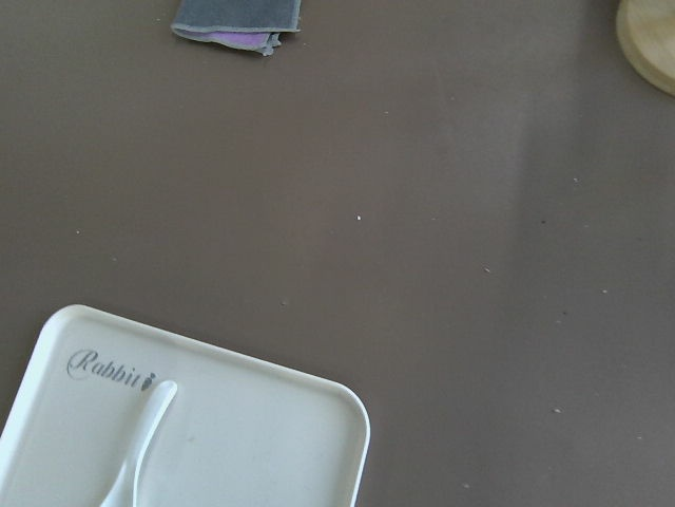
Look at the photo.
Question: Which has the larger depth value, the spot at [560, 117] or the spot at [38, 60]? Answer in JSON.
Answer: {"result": "spot at [38, 60]"}

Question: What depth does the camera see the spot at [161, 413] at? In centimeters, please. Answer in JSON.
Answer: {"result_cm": 40.8}

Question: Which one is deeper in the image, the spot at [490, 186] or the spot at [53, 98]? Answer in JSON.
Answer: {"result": "spot at [53, 98]"}

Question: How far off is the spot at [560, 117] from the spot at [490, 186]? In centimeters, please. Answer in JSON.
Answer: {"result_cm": 8.3}

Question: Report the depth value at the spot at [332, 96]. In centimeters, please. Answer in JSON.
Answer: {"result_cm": 45.6}

